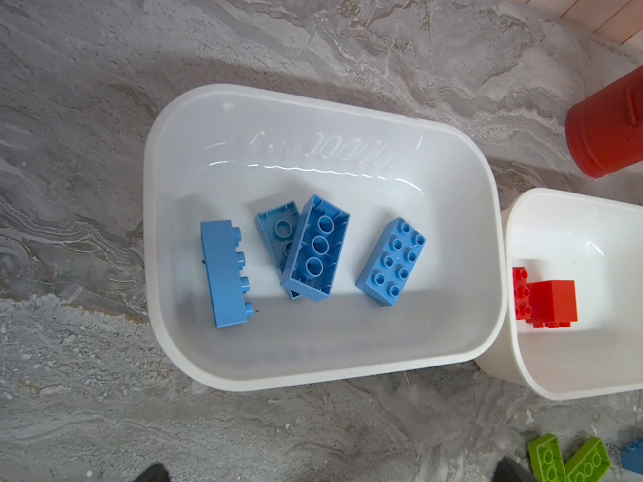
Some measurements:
Operator: If this image were projected onto a thin translucent screen, which side of the blue brick located at (x=224, y=260) would the red lego located at (x=523, y=294) seem to be on, right or left, to someone standing beside the projector?
[1] left [2] right
Robot: 2
Operator: If you sort the small square red plastic brick located at (x=552, y=296) and the blue brick located at (x=224, y=260) by x ascending, which is at index 0, the small square red plastic brick located at (x=552, y=296) or the blue brick located at (x=224, y=260)?
[1] the blue brick [2] the small square red plastic brick
Robot: 1
Operator: Leaving out the nearer of the blue brick located at (x=224, y=260) and the small square red plastic brick located at (x=552, y=296) to the camera, is the blue brick located at (x=224, y=260) the one left?
[1] no [2] yes
Robot: 1
Operator: Trimming one side off the image so that the red lego located at (x=523, y=294) is cut out, which side goes, the left or right?
[1] left [2] right
Robot: 2
Operator: Suppose a depth-based mist overlay is applied to the picture. Which of the blue brick located at (x=224, y=260) or the red lego located at (x=523, y=294) would be hidden more by the mist?
[1] the blue brick [2] the red lego
Robot: 2
Operator: If the two vertical halves of the frame changed places, would the small square red plastic brick located at (x=552, y=296) be found to the right of the centre line?
[1] no [2] yes
Robot: 1
